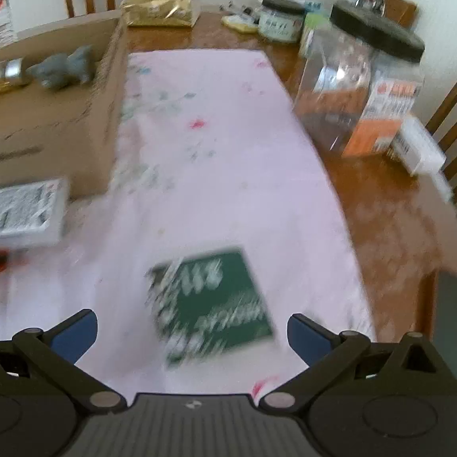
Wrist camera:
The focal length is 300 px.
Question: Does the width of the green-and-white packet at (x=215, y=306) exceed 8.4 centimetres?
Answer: no

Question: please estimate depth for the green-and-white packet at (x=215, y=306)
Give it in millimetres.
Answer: 145 millimetres

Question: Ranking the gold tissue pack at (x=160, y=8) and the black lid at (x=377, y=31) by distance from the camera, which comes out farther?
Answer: the gold tissue pack

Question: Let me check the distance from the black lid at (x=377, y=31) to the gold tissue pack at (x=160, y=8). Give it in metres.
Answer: 0.390 metres

